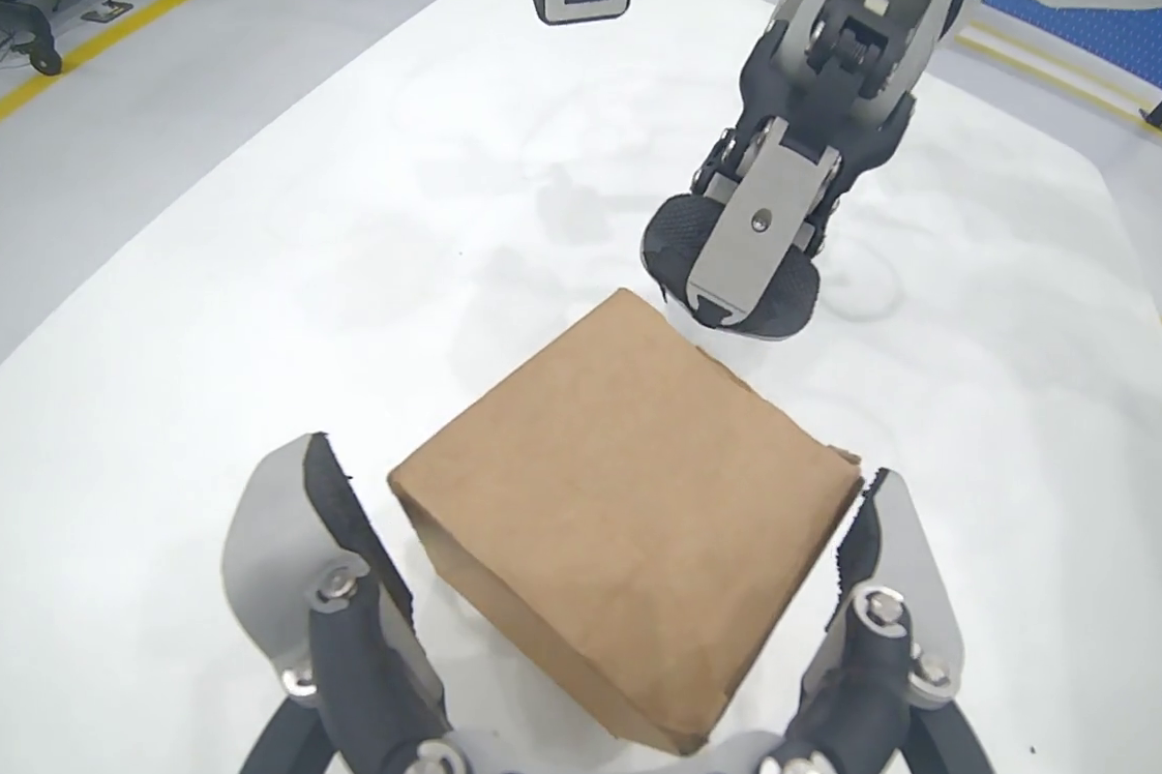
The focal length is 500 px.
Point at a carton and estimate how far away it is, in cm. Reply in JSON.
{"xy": [619, 504], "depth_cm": 10.4}
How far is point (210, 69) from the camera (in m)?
1.215
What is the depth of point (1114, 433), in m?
0.273
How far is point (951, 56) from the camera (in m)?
2.040
